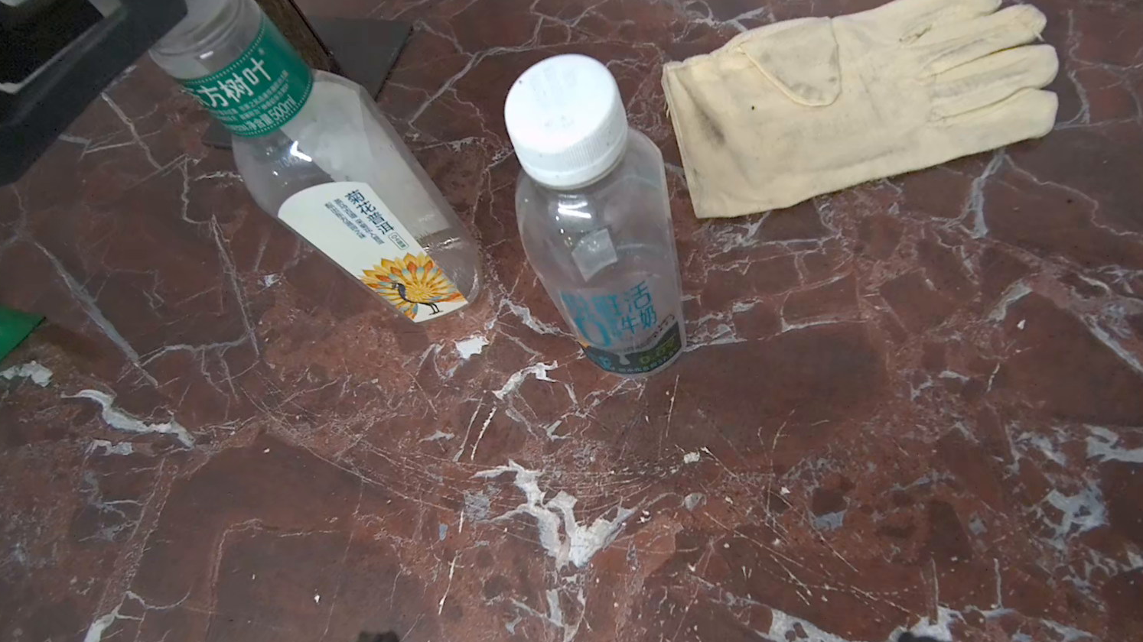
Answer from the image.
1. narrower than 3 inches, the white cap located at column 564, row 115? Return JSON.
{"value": true}
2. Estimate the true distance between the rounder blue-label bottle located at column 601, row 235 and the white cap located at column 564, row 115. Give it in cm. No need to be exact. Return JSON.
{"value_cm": 4}
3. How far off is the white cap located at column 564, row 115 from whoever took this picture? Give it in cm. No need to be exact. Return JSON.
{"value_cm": 17}
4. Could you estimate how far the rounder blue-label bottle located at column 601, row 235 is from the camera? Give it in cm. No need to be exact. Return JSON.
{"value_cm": 20}
